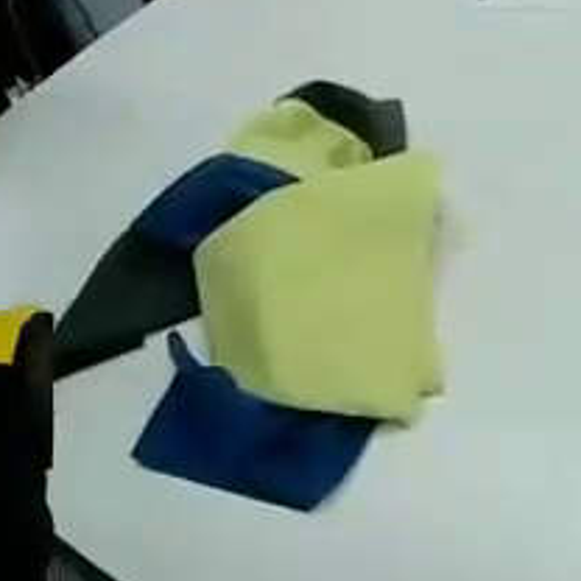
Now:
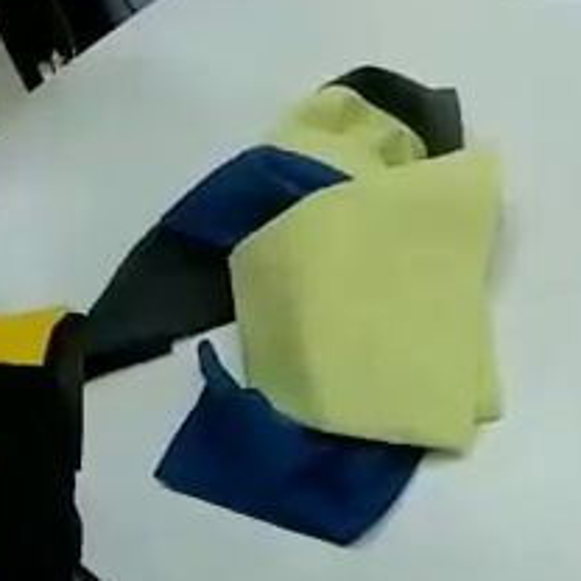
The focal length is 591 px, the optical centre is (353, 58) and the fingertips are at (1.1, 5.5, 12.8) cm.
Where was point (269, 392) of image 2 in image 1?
[234, 371]
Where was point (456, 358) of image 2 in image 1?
[401, 340]
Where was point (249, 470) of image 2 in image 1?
[218, 446]
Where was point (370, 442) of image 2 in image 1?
[326, 415]
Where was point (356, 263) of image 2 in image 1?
[308, 257]
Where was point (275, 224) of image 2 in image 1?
[234, 223]
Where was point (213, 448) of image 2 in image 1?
[184, 428]
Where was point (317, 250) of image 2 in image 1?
[272, 246]
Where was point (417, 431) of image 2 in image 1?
[368, 405]
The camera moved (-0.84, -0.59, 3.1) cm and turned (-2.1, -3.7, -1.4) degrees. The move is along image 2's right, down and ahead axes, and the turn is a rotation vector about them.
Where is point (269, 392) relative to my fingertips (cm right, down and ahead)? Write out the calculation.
In image 1: (234, 371)
Lens distortion: noticeable, but triangulation still works here
Without the rotation = (234, 371) rotated by (2.1, 3.7, 1.4) degrees = (268, 338)
Parallax in y = 338 - 392 = -54 px
Pixels from centre = 338 - 58 = 280 px
Depth = (focal length · move down - pixels from centre · move ahead) / parallax = (591 · (-0.59) - 280 · 3.1) / (-54) = (-348.69 - 868) / (-54) = -1216.69 / (-54) = 22.5 cm
Right of the camera ≈ -3.6 cm
Down from the camera ≈ 14.5 cm
From the fingertips = (right, down, depth) - fingertips = (-3.6, 14.5, 22.5) - (1.1, 5.5, 12.8) = (-4.7, 9.0, 9.7) cm
Would closing now pinch that exact spot? no
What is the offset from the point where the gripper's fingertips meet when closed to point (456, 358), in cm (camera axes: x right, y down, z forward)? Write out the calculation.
In image 1: (401, 340)
Lens distortion: too large to triangulate
Estimated depth ≈ 24.1 cm
Right of the camera ≈ 4.7 cm
Down from the camera ≈ 13.7 cm
From the fingertips = (right, down, depth) - fingertips = (4.7, 13.7, 24.1) - (1.1, 5.5, 12.8) = (3.6, 8.2, 11.3) cm
Would closing now pinch that exact spot? no
